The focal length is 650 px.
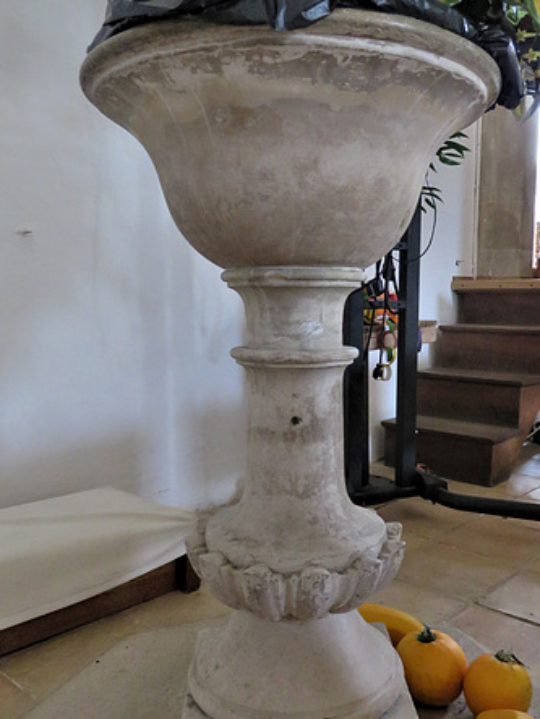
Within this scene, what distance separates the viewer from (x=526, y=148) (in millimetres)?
3479

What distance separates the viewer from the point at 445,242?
3.10 m

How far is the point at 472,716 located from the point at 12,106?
1575 mm

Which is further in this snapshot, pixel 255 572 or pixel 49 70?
pixel 49 70

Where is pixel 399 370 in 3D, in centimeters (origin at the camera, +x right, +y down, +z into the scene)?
(40, 3, 198)

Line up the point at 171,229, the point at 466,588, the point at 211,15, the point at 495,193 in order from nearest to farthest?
the point at 211,15
the point at 466,588
the point at 171,229
the point at 495,193

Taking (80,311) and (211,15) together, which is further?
(80,311)

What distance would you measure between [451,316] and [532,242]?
29.8 inches

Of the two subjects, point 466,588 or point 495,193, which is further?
point 495,193

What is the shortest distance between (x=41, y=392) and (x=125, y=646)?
669 millimetres

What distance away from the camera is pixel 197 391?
1971mm

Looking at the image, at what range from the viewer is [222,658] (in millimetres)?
975

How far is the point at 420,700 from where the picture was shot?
1.03m

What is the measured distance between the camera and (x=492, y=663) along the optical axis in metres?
0.97

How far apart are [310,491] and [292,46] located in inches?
22.9

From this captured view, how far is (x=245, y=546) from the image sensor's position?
3.02 ft

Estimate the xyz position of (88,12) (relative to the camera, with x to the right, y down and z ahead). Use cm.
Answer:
(-45, -87, 168)

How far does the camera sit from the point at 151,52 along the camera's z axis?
0.76m

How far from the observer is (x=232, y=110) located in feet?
2.56

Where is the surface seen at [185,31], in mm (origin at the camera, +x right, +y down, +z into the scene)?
(-91, -359, 730)

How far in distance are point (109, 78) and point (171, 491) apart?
4.33 ft

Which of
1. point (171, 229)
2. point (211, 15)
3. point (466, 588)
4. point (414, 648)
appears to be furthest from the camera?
point (171, 229)

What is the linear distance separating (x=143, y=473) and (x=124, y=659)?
70cm
